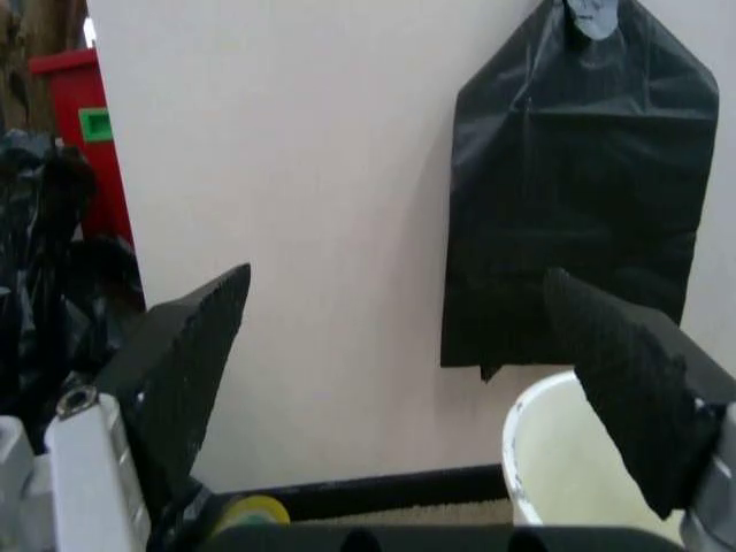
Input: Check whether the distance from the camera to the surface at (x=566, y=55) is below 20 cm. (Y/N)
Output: N
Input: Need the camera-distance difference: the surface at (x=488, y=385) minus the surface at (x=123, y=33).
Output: ~13.2 cm
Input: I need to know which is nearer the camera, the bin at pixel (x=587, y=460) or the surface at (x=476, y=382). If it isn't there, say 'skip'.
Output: the bin at pixel (x=587, y=460)
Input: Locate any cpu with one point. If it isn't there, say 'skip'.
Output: skip
